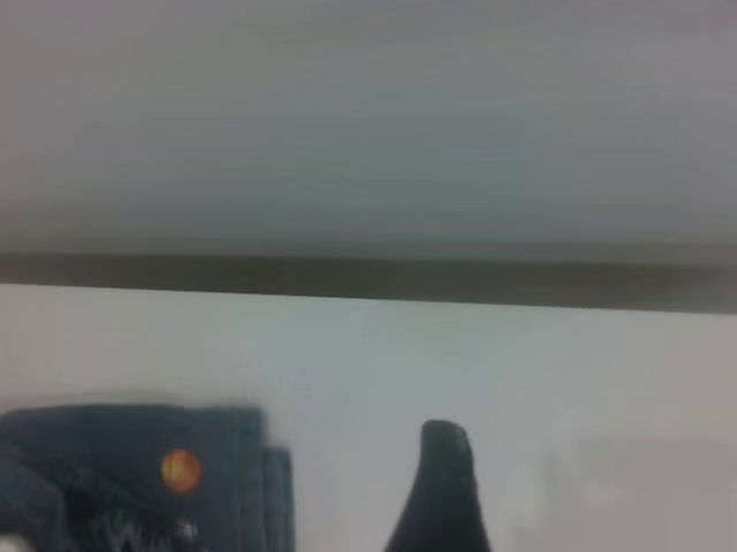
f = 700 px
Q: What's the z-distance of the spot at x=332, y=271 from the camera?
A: about 656 millimeters
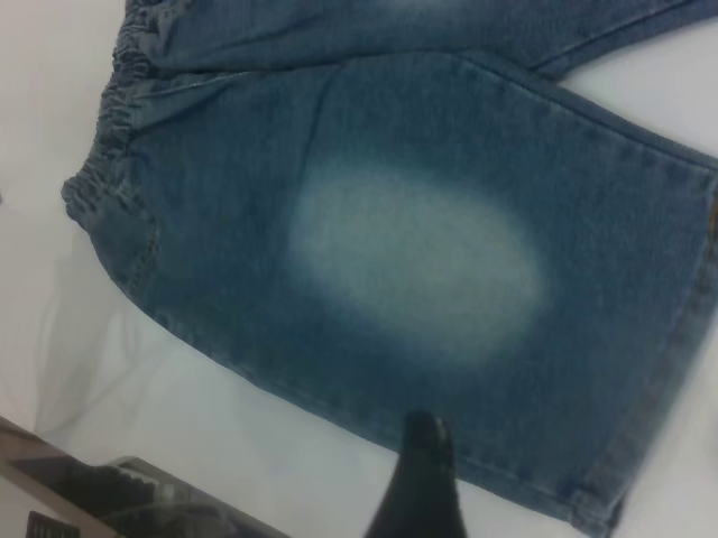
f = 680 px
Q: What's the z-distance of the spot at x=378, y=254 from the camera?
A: about 428 millimeters
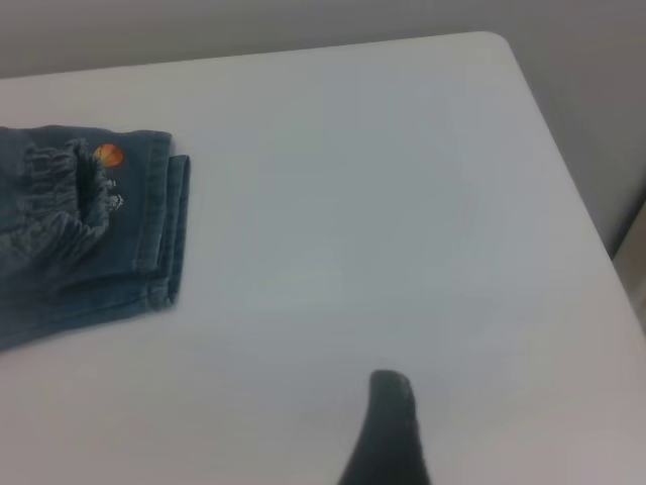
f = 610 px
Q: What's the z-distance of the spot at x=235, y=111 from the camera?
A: about 671 millimeters
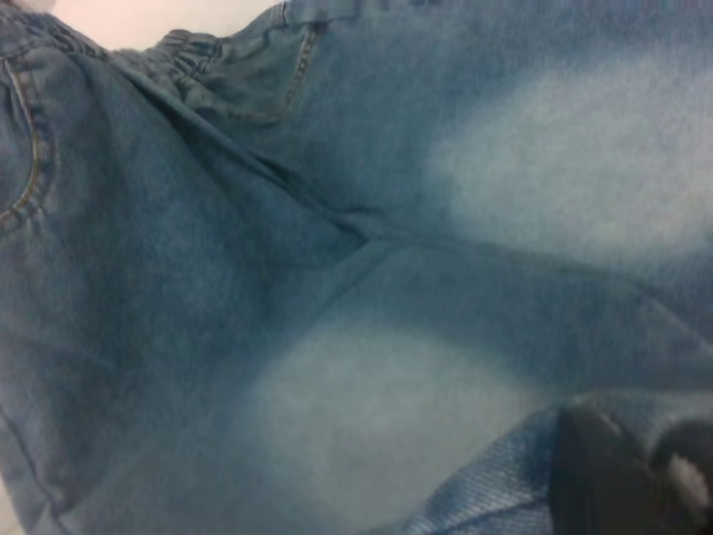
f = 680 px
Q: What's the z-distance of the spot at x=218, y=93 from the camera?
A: about 498 millimeters
